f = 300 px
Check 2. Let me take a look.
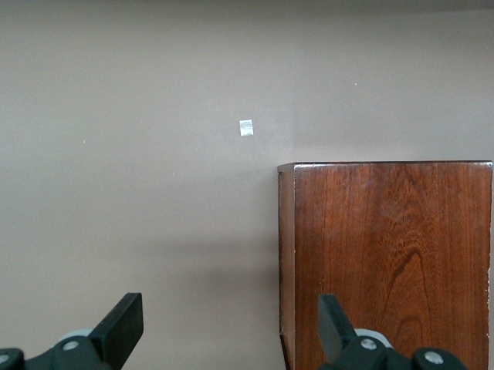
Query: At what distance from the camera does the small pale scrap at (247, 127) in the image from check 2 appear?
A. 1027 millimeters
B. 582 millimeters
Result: B. 582 millimeters
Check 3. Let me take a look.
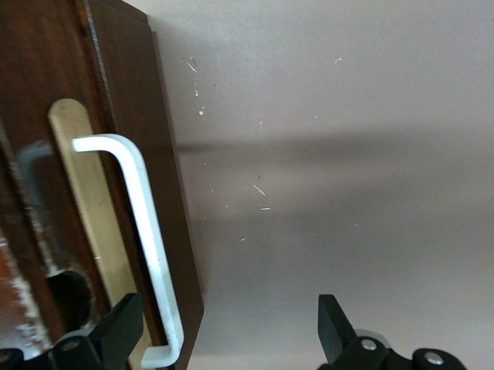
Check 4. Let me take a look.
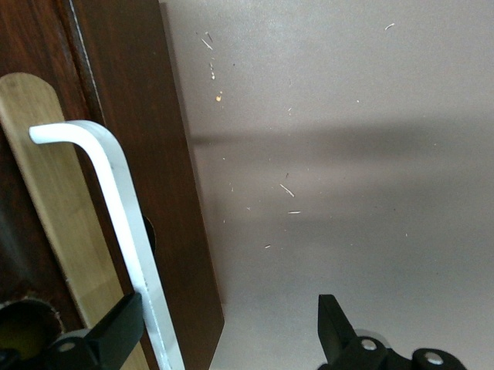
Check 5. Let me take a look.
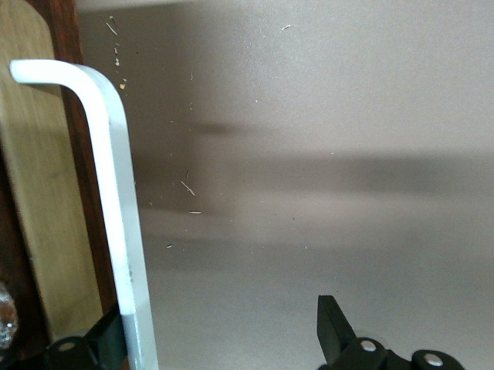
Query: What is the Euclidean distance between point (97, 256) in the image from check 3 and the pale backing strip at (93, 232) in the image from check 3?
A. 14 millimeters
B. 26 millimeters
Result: A. 14 millimeters
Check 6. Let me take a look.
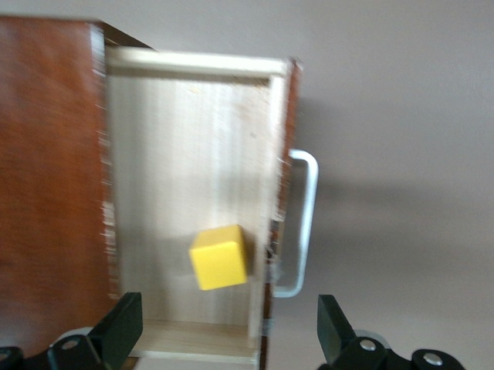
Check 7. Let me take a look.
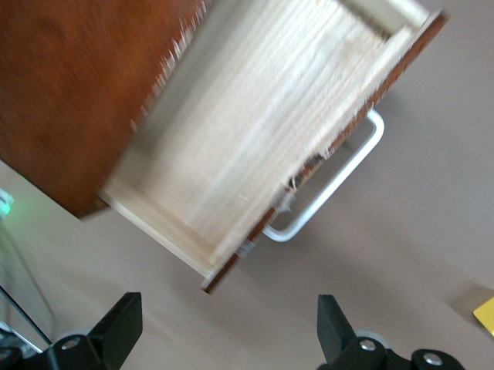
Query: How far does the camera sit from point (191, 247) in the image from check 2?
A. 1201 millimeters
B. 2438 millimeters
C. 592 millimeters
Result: C. 592 millimeters
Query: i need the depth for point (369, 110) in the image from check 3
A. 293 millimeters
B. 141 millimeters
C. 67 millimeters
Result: A. 293 millimeters
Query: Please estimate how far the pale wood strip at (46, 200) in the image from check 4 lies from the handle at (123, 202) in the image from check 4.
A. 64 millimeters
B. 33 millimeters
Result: B. 33 millimeters
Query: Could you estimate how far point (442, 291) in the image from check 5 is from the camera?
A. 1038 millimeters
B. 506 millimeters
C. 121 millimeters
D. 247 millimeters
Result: D. 247 millimeters
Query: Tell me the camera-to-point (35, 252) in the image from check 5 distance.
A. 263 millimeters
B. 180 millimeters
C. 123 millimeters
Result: C. 123 millimeters
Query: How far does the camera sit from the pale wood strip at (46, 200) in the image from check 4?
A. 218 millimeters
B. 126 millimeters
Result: B. 126 millimeters
